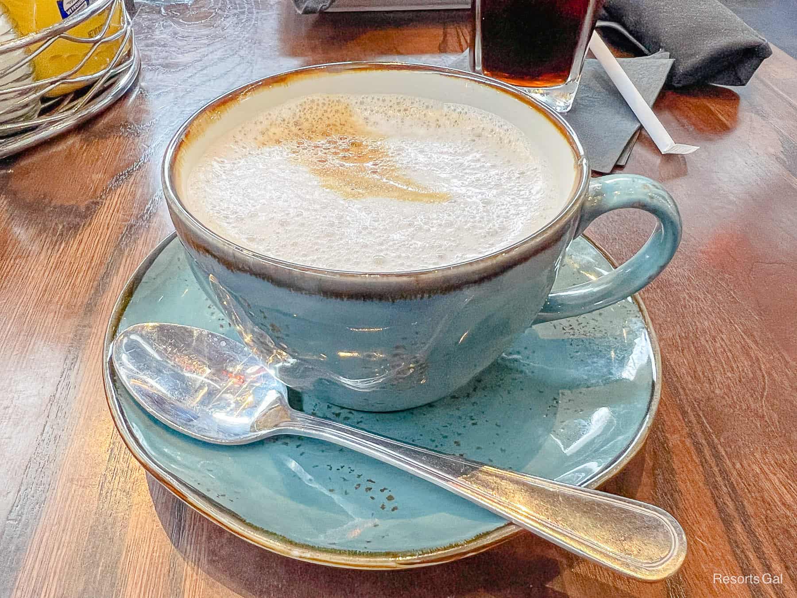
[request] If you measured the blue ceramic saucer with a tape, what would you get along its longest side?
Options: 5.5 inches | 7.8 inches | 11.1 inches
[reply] 5.5 inches
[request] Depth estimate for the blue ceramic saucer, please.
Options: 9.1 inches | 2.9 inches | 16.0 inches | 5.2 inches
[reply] 9.1 inches
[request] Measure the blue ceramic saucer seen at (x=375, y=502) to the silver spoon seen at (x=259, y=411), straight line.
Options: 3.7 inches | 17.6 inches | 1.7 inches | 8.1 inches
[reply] 1.7 inches
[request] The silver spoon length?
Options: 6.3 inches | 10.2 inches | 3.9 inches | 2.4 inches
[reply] 6.3 inches
